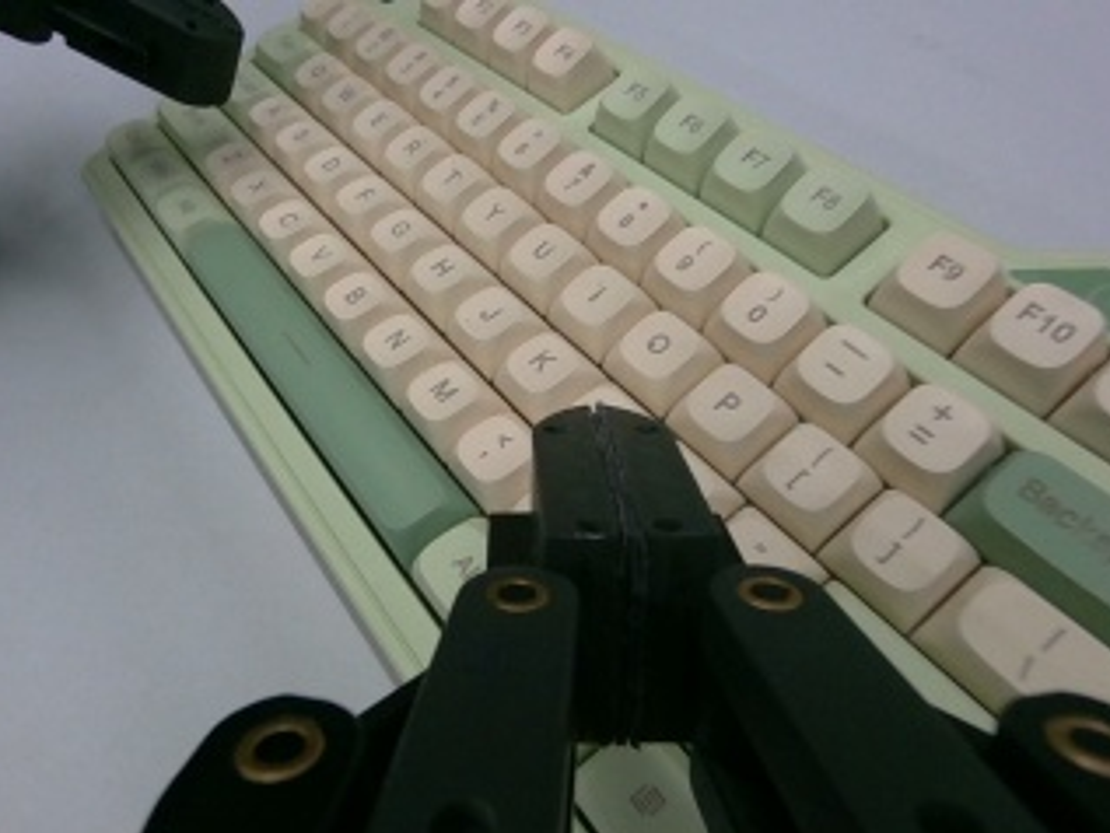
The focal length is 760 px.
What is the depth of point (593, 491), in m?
0.086
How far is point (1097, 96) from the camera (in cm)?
20.3
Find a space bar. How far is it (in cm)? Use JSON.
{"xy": [407, 495], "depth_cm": 14.4}
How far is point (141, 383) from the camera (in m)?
0.214
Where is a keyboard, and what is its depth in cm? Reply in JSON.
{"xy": [474, 232], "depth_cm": 17.7}
